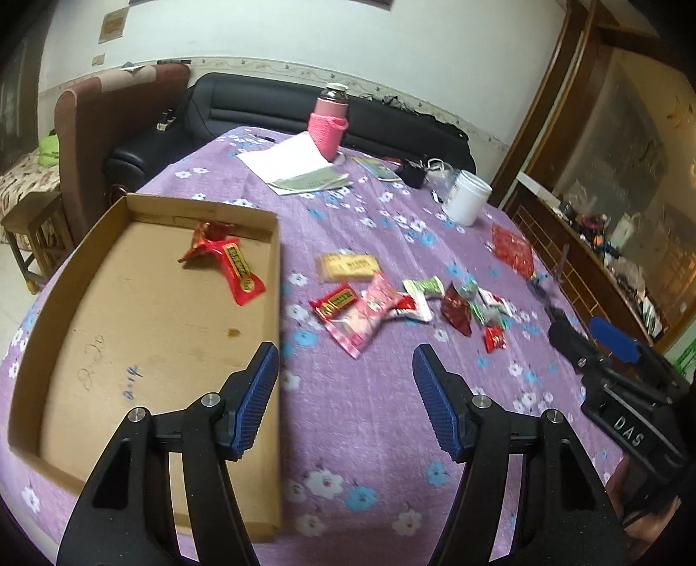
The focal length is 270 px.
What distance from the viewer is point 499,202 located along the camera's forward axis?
158.5 cm

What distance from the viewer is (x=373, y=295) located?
0.872 feet

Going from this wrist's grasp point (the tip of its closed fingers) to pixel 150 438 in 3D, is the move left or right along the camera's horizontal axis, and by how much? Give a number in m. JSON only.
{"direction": "left", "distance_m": 0.058}

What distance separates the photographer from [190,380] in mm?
170

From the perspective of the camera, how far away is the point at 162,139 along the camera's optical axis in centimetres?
99.0

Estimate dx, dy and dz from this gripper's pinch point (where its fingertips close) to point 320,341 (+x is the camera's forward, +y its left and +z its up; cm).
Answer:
(11.2, 2.2, -1.7)

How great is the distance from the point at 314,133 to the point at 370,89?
1.245m

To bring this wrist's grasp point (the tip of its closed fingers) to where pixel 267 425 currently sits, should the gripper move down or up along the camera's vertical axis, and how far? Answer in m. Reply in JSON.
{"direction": "down", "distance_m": 0.064}

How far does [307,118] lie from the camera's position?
1283 millimetres

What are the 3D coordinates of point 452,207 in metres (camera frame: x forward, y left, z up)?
(0.548, -0.239, 0.171)

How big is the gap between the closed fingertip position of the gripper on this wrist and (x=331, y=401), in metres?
0.095

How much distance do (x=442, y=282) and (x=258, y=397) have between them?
1.102ft

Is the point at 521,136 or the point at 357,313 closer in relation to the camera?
the point at 357,313

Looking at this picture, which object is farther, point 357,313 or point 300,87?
point 300,87

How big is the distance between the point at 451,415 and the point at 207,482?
7.0 centimetres

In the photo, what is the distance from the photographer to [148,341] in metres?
0.174

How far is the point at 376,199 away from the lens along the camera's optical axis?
19.51 inches

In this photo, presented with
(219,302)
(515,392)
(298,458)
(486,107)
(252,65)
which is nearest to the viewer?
(298,458)

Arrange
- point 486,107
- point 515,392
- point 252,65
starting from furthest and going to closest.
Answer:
point 486,107, point 252,65, point 515,392

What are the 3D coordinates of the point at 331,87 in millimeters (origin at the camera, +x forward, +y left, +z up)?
(453, 28, 414)

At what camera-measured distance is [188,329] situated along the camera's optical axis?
19.8 centimetres

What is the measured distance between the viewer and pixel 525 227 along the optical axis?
47.10 inches

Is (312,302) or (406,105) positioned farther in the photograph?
(406,105)

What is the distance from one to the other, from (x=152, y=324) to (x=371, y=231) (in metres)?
0.315

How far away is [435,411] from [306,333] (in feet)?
0.577

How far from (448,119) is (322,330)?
183.1 centimetres

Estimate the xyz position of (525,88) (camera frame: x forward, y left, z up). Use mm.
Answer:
(1221, -1326, 1437)
